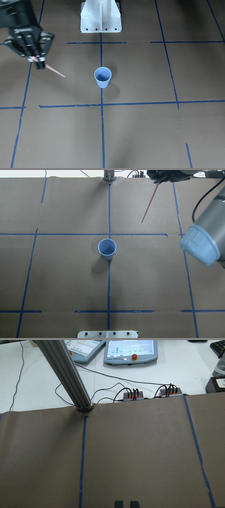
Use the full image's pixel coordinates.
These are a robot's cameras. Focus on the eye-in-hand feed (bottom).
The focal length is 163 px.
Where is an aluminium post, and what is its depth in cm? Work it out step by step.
Location: (67, 374)
Endpoints: (58, 378), (76, 367)
Size in pixels = √((76 − 58)² + (378 − 367)²) = 21 px
Physical size ≈ 6.7 cm
Distance = focal length × physical size / size in pixels = 163 × 6.7 / 21 = 52.0 cm
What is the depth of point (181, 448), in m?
0.552
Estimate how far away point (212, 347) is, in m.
0.874
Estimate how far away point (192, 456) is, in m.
0.535
